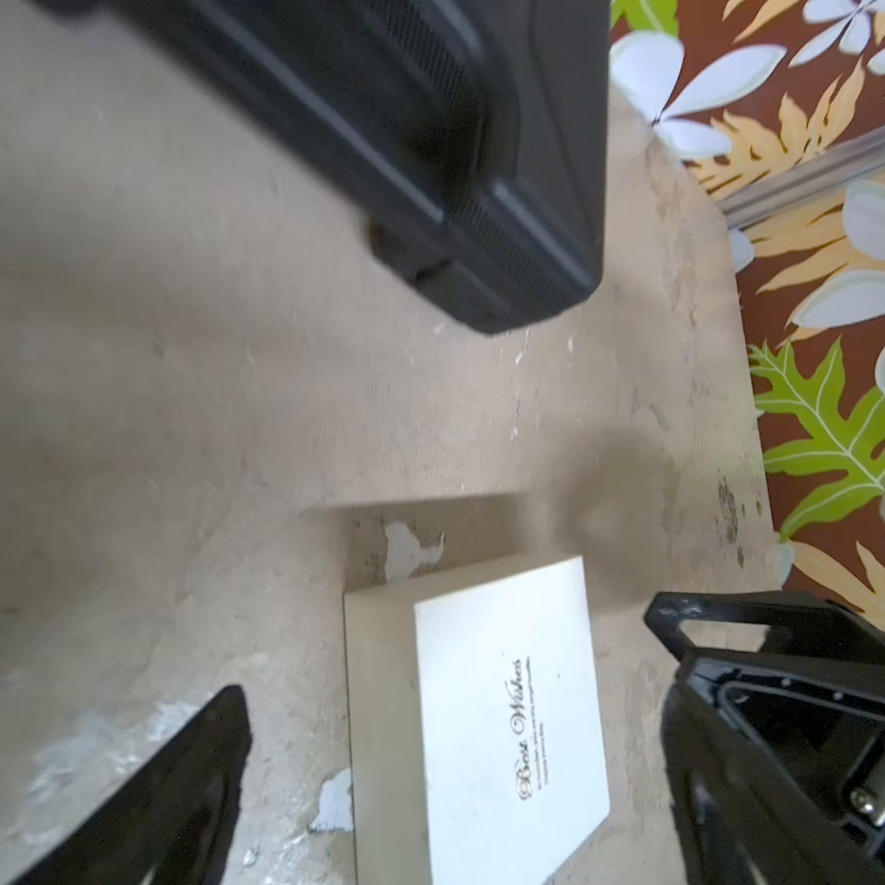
Prompt: How far must you still advance to be level with the white paint fleck at <406, 554>?
Response: 0.083 m.

Prompt: How far should you strafe to line up with the white paint fleck at <406, 554>?
Response: 0.021 m left.

